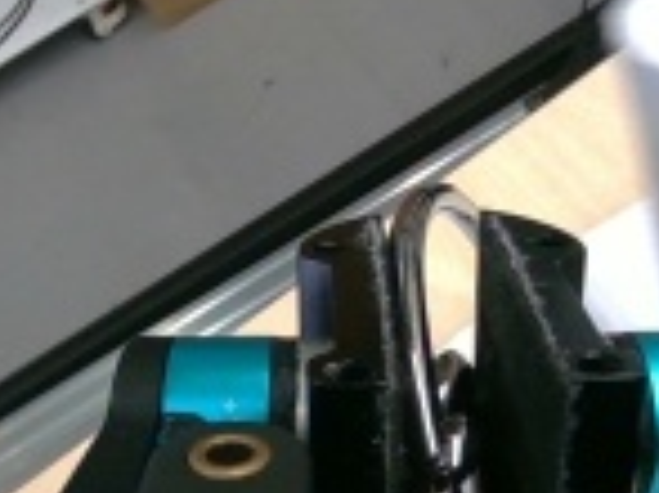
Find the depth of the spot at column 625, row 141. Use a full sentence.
Relative to the camera, the spot at column 625, row 141 sits at a depth of 447 mm.
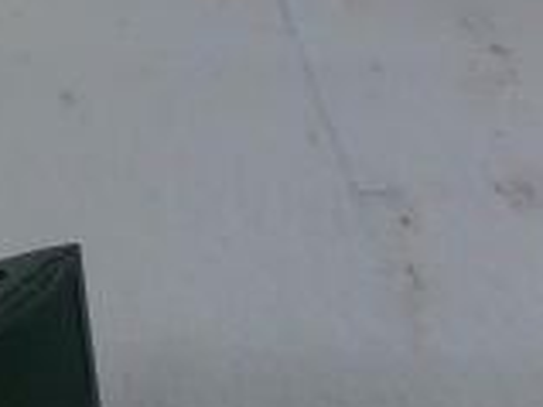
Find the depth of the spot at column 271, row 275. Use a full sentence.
Relative to the camera, the spot at column 271, row 275 sits at a depth of 162 mm.
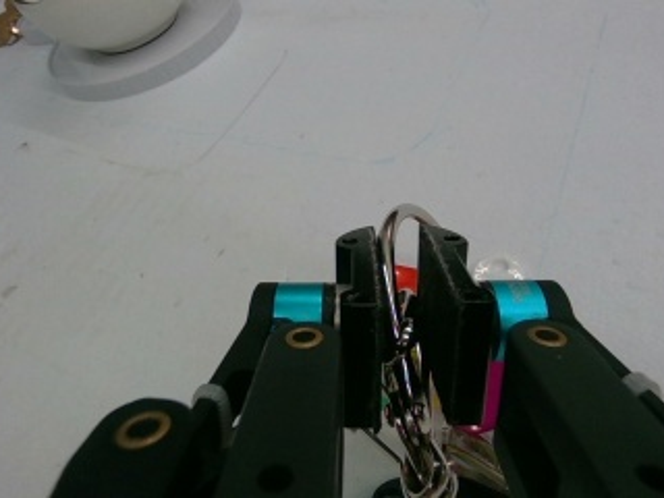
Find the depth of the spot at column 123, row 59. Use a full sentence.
Relative to the camera, the spot at column 123, row 59 sits at a depth of 359 mm.
